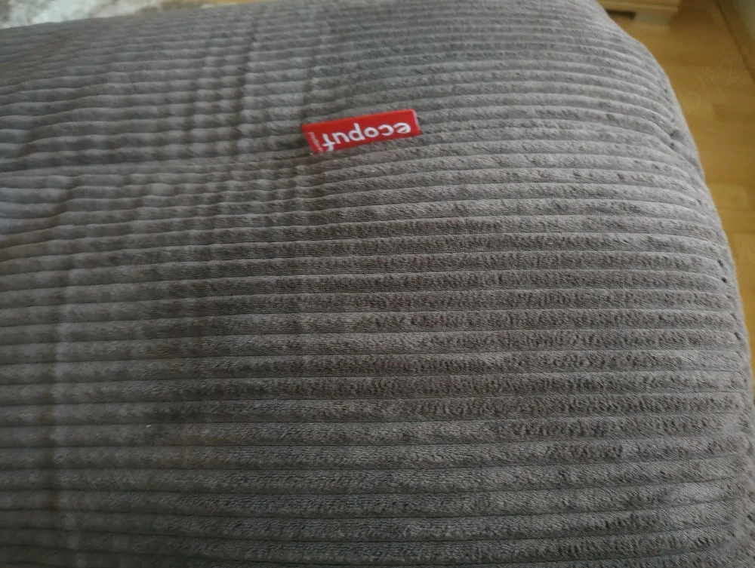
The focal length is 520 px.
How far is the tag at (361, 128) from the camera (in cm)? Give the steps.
Endpoints: (304, 139), (418, 121)
Physical size ≈ 6.8 cm
Size in pixels = √((418 − 304)² + (139 − 121)²) = 115 px
Depth = focal length × physical size / size in pixels = 520 × 6.8 / 115 = 30.7 cm
